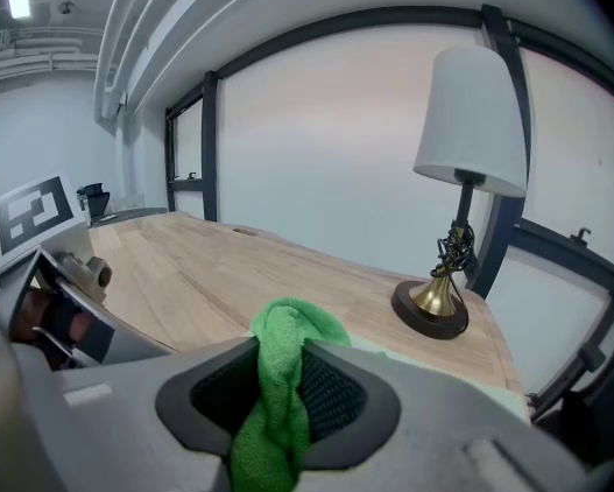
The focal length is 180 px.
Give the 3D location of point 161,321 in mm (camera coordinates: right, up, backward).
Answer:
(-193, -101, -178)

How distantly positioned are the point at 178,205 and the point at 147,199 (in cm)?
38.4

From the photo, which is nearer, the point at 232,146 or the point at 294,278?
the point at 294,278

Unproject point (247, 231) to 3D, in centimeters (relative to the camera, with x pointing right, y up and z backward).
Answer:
(-21.0, 5.3, -60.2)

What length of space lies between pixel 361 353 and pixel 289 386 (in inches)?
1.79

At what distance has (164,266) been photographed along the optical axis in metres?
0.31

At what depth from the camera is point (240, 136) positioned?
992mm

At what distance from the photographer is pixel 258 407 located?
8.1 cm

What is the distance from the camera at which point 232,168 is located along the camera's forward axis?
1095 mm

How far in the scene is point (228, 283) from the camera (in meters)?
0.29

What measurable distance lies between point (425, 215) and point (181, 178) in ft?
6.71

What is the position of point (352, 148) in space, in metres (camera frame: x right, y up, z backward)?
(0.202, 0.417, -0.709)

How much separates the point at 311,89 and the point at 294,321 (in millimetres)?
1008

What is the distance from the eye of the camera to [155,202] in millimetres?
1540

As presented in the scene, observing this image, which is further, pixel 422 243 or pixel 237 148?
pixel 237 148

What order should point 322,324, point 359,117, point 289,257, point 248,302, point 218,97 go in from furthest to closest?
point 218,97 → point 359,117 → point 289,257 → point 248,302 → point 322,324

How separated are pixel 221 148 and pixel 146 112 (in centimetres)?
124.0

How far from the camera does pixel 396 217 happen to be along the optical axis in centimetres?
69.9

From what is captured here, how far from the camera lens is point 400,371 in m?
0.06

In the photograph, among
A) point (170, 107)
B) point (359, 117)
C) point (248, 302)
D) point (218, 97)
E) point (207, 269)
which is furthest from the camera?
point (170, 107)

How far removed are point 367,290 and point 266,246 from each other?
29.0 cm

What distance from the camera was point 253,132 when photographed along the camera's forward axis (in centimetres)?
93.3

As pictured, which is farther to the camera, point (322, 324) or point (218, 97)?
point (218, 97)
